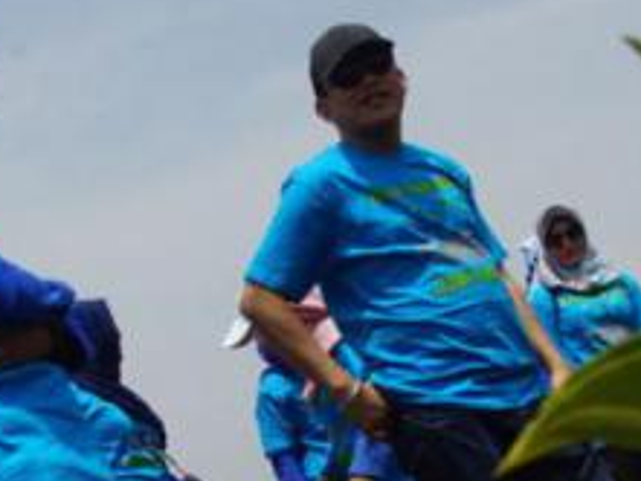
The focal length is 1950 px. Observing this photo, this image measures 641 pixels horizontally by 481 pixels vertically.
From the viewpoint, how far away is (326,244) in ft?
18.9

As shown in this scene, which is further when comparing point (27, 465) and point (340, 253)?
point (340, 253)

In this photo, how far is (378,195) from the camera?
18.9 ft

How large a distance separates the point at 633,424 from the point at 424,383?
4502 mm

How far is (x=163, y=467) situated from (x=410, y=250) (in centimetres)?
171

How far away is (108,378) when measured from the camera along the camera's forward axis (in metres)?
6.20

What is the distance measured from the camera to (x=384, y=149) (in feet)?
19.4

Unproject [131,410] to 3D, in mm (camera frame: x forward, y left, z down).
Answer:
(6355, 614, 553)

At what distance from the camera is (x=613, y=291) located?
986cm

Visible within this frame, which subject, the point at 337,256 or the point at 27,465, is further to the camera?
the point at 337,256

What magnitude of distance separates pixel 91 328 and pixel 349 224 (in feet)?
3.86

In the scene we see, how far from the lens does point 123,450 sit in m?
6.27

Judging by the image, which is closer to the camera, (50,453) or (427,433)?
(50,453)

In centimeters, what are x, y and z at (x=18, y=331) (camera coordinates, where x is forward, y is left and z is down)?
(446, 69, 21)

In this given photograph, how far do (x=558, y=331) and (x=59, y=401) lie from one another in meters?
5.58

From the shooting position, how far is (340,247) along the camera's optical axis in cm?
578

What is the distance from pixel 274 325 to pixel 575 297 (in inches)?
177

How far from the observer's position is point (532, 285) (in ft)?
33.1

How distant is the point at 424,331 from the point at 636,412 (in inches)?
180

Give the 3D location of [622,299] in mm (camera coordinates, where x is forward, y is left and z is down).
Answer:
(9810, -1528, 299)

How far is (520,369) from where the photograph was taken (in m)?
5.60
